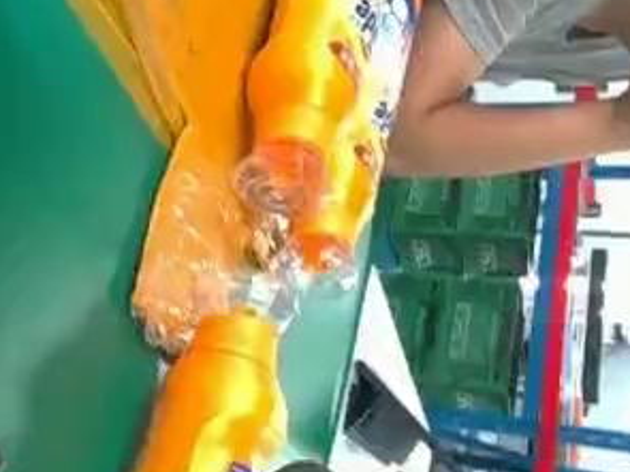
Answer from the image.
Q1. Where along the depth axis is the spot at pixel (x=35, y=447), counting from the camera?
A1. The distance between the camera and the spot at pixel (x=35, y=447) comes out to 42.3 cm.

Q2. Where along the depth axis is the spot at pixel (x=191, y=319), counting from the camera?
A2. The distance between the camera and the spot at pixel (x=191, y=319) comes out to 55.0 cm.

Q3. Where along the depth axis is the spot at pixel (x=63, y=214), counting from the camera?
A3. The distance between the camera and the spot at pixel (x=63, y=214) comes out to 43.9 cm.

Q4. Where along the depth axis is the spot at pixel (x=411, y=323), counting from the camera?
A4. The distance between the camera and the spot at pixel (x=411, y=323) comes out to 290.1 cm.

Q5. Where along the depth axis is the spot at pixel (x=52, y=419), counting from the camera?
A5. The distance between the camera and the spot at pixel (x=52, y=419) comes out to 43.8 cm.

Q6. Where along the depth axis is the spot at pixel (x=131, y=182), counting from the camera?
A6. The distance between the camera and the spot at pixel (x=131, y=182) comes out to 50.3 cm.

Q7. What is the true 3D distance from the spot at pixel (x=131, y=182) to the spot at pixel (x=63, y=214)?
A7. The segment joining the spot at pixel (x=131, y=182) and the spot at pixel (x=63, y=214) has a length of 7.0 cm.

